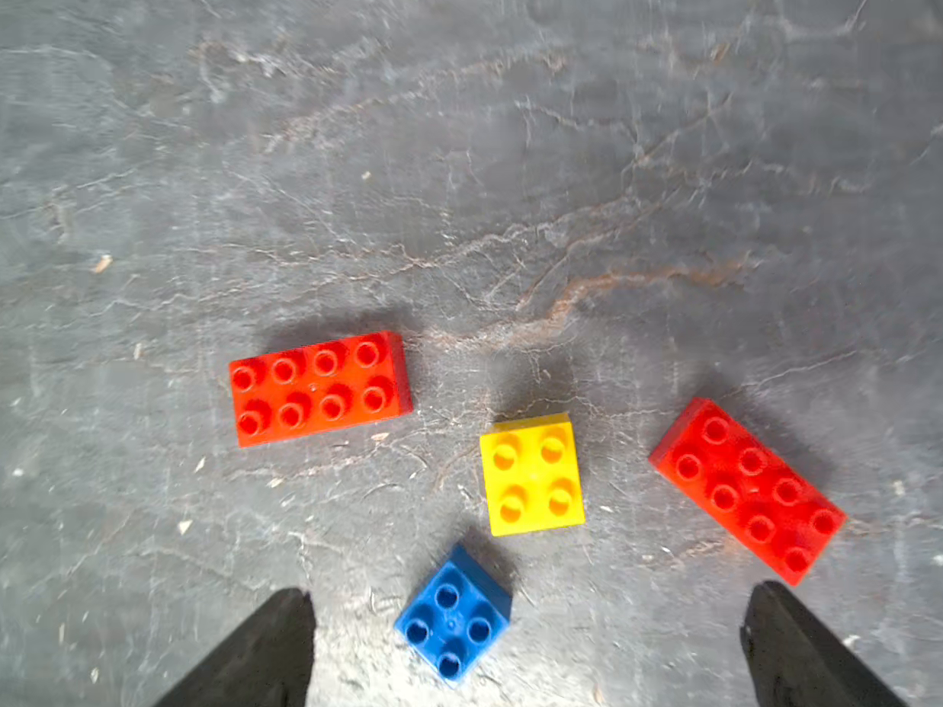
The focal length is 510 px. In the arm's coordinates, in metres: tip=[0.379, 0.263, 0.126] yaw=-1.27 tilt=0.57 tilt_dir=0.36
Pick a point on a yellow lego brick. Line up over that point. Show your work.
Yellow lego brick: at (532, 470)
Spot straight below the gripper: (541, 528)
Gap right in the image ≈ -0.003 m
Gap up in the image ≈ 0.018 m
Image right, in the arm's axes = (cos(yaw), sin(yaw)) = (cos(-1.27), sin(-1.27)) = (0.296, -0.955)
Image up, in the arm's axes = (-sin(yaw), cos(yaw)) = (0.955, 0.296)
Move = gap right * image right + gap up * image up = -0.003 * (0.296, -0.955) + 0.018 * (0.955, 0.296) = (0.016, 0.008) m
Goal = tip + move = (0.379, 0.263) + (0.016, 0.008) = (0.395, 0.271) m
Length of the move = sqrt(0.016^2 + 0.008^2) = 0.018 m
Lined up already (within 0.02 m)? 0.018 < 0.02, so yes
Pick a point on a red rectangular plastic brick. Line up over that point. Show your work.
Red rectangular plastic brick: at (725, 470)
Spot straight below the gripper: (541, 528)
Gap right in the image ≈ 0.068 m
Gap up in the image ≈ 0.016 m
Image right, in the arm's axes = (cos(yaw), sin(yaw)) = (cos(-1.27), sin(-1.27)) = (0.296, -0.955)
Image up, in the arm's axes = (-sin(yaw), cos(yaw)) = (0.955, 0.296)
Move = gap right * image right + gap up * image up = 0.068 * (0.296, -0.955) + 0.016 * (0.955, 0.296) = (0.035, -0.060) m
Goal = tip + move = (0.379, 0.263) + (0.035, -0.060) = (0.414, 0.203) m
Length of the move = sqrt(0.035^2 + (-0.060)^2) = 0.069 m
Lined up already (within 0.02 m)? 0.069 >= 0.02, so no
